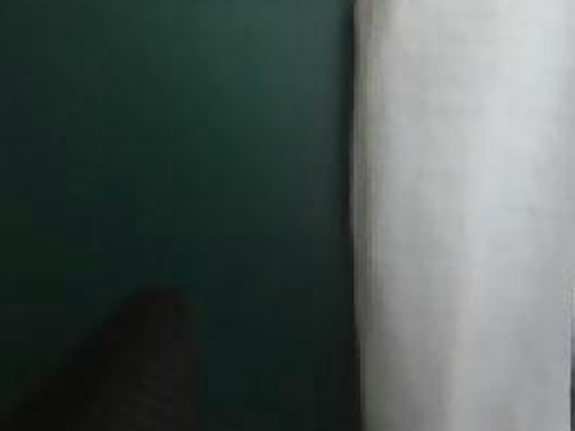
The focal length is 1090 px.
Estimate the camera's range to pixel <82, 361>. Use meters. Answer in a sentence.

Along the camera's viewing axis, pixel <82, 361> is 0.10 meters out.

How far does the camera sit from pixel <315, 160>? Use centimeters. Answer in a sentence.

The distance from the camera to pixel <315, 160> is 15 centimeters.

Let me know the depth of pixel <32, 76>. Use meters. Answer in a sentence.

The z-distance from the camera to pixel <32, 76> is 0.14 meters.

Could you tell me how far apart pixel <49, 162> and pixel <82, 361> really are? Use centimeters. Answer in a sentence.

The vector from pixel <49, 162> to pixel <82, 361> has a length of 5 centimeters.

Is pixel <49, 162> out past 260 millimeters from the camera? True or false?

False.

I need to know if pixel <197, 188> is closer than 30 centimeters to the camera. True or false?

True.

